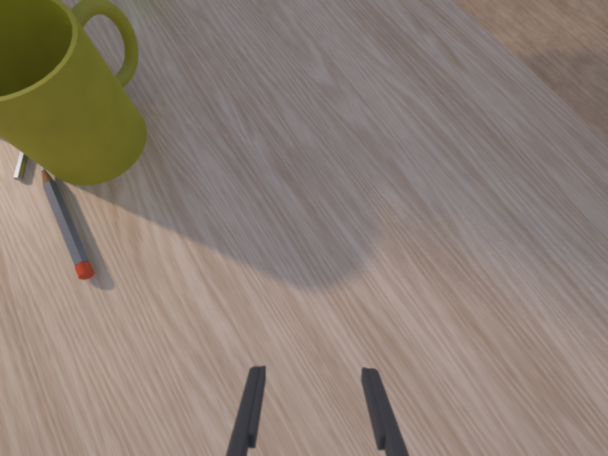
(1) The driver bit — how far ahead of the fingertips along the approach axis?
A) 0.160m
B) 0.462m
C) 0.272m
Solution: A) 0.160m
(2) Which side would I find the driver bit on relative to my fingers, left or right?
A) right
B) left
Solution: B) left
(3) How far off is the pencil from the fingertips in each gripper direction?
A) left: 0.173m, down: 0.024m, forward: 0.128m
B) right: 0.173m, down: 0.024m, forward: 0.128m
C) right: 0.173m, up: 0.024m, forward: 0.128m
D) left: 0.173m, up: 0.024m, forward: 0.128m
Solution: D) left: 0.173m, up: 0.024m, forward: 0.128m
